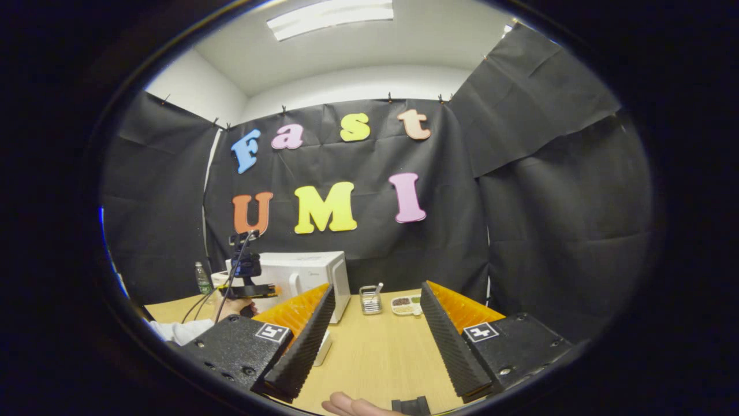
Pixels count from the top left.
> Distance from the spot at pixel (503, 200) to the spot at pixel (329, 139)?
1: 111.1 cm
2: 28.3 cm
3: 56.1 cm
1
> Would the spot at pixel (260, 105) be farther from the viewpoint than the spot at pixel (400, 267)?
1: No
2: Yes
2
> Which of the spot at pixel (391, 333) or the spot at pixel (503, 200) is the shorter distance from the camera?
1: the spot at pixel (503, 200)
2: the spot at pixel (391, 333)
2
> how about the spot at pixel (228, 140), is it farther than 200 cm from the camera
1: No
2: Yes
1
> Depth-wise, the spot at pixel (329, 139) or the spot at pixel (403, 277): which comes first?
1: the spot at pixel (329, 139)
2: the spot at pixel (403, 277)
2
